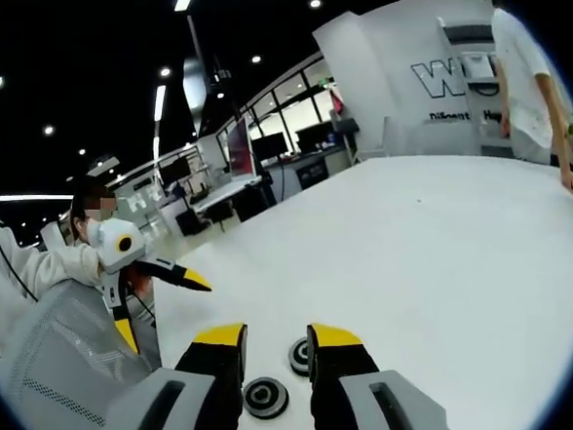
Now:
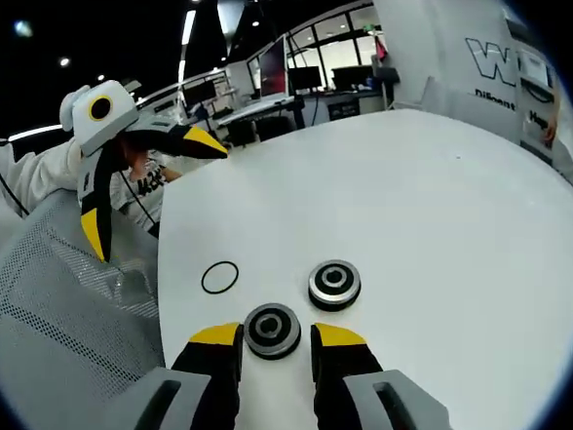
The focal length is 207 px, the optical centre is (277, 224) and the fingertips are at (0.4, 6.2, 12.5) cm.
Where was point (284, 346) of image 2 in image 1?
[276, 408]
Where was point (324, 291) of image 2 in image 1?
[303, 362]
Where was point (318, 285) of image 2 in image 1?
[297, 359]
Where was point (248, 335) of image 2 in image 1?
[246, 401]
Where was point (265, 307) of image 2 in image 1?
[257, 381]
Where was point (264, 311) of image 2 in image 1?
[257, 384]
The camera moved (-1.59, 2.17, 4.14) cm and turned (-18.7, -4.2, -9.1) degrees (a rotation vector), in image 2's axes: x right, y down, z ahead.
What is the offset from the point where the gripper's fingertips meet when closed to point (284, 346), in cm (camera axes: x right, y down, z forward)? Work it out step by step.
Same point in image 1: (276, 408)
Lens distortion: too large to triangulate
Estimated depth ≈ 12.1 cm
Right of the camera ≈ 0.5 cm
Down from the camera ≈ 8.2 cm
Offset = (right, down, depth) - fingertips = (0.5, 8.2, 12.1) - (0.4, 6.2, 12.5) = (0.1, 2.0, -0.4) cm
Between the fingers? no
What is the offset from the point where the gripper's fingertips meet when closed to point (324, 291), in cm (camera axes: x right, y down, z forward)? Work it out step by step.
Same point in image 1: (303, 362)
Lens distortion: too large to triangulate
Estimated depth ≈ 14.8 cm
Right of the camera ≈ 3.6 cm
Down from the camera ≈ 5.1 cm
Offset = (right, down, depth) - fingertips = (3.6, 5.1, 14.8) - (0.4, 6.2, 12.5) = (3.2, -1.1, 2.3) cm
Between the fingers? no
